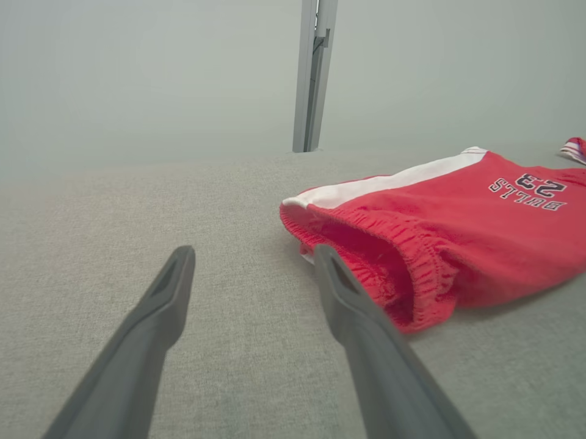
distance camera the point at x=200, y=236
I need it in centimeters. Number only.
24.0
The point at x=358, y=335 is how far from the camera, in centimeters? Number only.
7.2
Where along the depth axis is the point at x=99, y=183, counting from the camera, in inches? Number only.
12.8
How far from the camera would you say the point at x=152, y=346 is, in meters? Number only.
0.065
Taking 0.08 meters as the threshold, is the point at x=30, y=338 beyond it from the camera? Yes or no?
yes
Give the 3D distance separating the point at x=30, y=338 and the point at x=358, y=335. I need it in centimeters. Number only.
19.4
